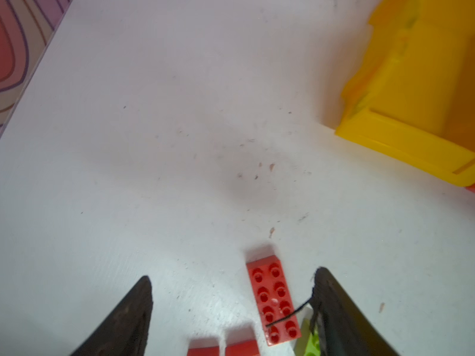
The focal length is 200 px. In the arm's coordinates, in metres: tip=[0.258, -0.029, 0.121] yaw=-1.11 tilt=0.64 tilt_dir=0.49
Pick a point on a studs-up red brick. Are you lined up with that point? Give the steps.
Studs-up red brick: at (270, 289)
Where the gripper would land if it went straight down: (217, 247)
Offset right in the image: about 0.050 m
Offset up in the image: about -0.033 m
Image right, in the arm's axes = (cos(yaw), sin(yaw)) = (cos(-1.11), sin(-1.11)) = (0.445, -0.896)
Image up, in the arm's axes = (-sin(yaw), cos(yaw)) = (0.896, 0.445)
Move = offset right * image right + offset up * image up = 0.050 * (0.445, -0.896) + (-0.033) * (0.896, 0.445) = (-0.007, -0.059) m
Goal = tip + move = (0.258, -0.029) + (-0.007, -0.059) = (0.251, -0.088) m
Length of the move = sqrt((-0.007)^2 + (-0.059)^2) = 0.059 m
Lined up (within 0.02 m)? 0.059 >= 0.02, so no
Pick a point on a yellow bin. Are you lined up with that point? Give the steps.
Yellow bin: at (421, 94)
Where the gripper would land if it went straight down: (217, 247)
Offset right in the image: about 0.221 m
Offset up in the image: about 0.149 m
Image right, in the arm's axes = (cos(yaw), sin(yaw)) = (cos(-1.11), sin(-1.11)) = (0.445, -0.896)
Image up, in the arm's axes = (-sin(yaw), cos(yaw)) = (0.896, 0.445)
Move = offset right * image right + offset up * image up = 0.221 * (0.445, -0.896) + 0.149 * (0.896, 0.445) = (0.232, -0.132) m
Goal = tip + move = (0.258, -0.029) + (0.232, -0.132) = (0.490, -0.161) m
Length of the move = sqrt(0.232^2 + (-0.132)^2) = 0.267 m
Lined up (within 0.02 m)? 0.267 >= 0.02, so no
